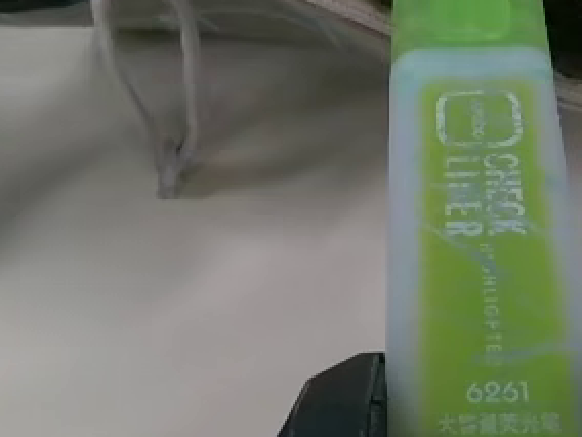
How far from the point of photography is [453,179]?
4.04 inches

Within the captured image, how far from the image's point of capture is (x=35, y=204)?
214 millimetres

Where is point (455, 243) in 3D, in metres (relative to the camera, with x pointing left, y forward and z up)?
(-0.020, 0.096, -0.003)

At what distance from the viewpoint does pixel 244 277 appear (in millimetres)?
197

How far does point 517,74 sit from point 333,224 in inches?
4.03

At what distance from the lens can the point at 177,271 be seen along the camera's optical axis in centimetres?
19.9

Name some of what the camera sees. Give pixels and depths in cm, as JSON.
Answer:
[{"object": "light-green highlighter", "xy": [482, 234], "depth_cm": 9.6}]

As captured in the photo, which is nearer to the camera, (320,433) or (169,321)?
(320,433)

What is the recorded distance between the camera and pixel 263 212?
0.213m

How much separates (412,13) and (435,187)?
3.5 cm

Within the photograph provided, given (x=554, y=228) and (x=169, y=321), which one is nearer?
(x=554, y=228)

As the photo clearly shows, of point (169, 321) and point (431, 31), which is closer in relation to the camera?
point (431, 31)

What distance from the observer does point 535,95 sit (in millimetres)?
110

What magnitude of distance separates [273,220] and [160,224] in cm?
2.8

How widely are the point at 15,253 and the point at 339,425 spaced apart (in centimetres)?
14.5

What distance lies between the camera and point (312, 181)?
0.221 meters

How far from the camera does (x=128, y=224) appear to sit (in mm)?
210

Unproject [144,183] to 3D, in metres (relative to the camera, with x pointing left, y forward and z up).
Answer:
(0.037, 0.220, 0.009)
